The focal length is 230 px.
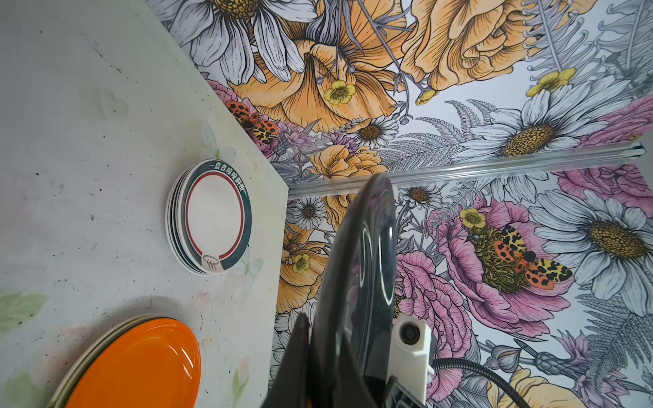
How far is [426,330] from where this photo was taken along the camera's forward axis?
24.3 centimetres

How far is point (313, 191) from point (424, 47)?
0.52 m

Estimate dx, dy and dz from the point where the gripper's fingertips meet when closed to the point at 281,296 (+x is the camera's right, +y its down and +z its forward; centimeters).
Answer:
(-11.4, 24.2, 62.5)

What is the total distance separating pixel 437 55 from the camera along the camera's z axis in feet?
1.35

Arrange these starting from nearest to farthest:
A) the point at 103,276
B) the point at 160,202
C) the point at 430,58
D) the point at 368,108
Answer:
1. the point at 103,276
2. the point at 160,202
3. the point at 430,58
4. the point at 368,108

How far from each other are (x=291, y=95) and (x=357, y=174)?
13.93 inches

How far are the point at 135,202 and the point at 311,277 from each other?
1.709ft

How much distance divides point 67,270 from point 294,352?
0.970 feet

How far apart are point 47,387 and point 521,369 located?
0.78m

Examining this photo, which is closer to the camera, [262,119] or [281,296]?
[262,119]

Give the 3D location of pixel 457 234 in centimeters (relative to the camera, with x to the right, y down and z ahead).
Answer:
(39.2, 9.9, 64.4)

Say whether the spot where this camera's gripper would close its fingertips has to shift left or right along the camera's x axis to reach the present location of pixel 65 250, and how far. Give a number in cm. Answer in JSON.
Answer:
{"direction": "left", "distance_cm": 25.5}

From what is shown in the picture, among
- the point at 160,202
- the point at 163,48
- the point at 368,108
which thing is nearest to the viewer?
the point at 160,202

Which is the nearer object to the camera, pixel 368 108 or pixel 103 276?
pixel 103 276

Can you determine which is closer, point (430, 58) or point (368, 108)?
point (430, 58)

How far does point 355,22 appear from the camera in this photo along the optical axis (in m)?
0.37

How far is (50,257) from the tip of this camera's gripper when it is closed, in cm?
28.7

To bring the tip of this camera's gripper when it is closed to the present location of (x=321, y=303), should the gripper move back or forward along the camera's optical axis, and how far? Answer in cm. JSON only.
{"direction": "back", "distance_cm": 2.1}

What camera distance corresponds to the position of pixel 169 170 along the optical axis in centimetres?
35.4

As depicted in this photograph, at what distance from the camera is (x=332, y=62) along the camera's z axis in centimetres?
42.6

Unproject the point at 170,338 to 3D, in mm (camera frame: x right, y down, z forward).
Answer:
(-194, 176, 302)

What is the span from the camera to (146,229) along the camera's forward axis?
0.31 metres

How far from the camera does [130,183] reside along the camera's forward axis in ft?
0.98

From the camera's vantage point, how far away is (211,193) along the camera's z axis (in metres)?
0.40

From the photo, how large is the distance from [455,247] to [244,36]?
68.0 centimetres

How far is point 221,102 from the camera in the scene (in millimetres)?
488

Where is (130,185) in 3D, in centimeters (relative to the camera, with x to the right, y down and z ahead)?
(-24.4, -1.3, 29.7)
